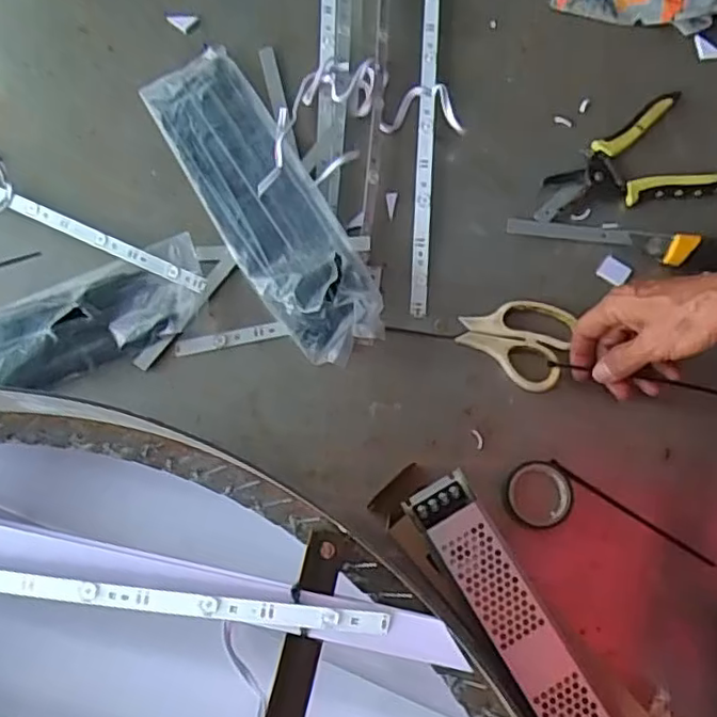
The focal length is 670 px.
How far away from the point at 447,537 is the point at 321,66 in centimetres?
45.5

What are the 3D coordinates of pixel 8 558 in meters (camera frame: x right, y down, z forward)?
(-0.228, 0.130, 0.434)

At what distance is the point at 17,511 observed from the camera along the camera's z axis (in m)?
0.552

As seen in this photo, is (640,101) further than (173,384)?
Yes

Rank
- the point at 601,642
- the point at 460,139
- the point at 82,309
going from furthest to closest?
the point at 460,139, the point at 82,309, the point at 601,642

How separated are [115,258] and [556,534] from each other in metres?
0.445

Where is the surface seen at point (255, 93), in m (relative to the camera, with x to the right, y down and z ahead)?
(-0.100, -0.257, 0.645)

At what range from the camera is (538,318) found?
58.6 cm

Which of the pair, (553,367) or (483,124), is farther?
(483,124)

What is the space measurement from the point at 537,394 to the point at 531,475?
70mm

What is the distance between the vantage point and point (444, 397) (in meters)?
0.572

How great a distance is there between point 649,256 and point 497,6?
0.297 m

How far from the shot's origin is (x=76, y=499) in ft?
1.821

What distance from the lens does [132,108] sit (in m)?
0.654

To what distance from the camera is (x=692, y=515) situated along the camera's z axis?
1.790ft

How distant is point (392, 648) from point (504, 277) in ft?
1.067

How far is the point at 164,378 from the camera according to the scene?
577mm

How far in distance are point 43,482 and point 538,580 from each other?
1.359 ft

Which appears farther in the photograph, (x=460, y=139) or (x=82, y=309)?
(x=460, y=139)

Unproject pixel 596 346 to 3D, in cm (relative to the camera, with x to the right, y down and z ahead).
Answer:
(19.8, -1.0, 55.4)

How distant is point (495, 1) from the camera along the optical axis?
0.670 meters

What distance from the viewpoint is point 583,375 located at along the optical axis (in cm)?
55.9

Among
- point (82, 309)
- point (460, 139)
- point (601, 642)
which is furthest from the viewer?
point (460, 139)
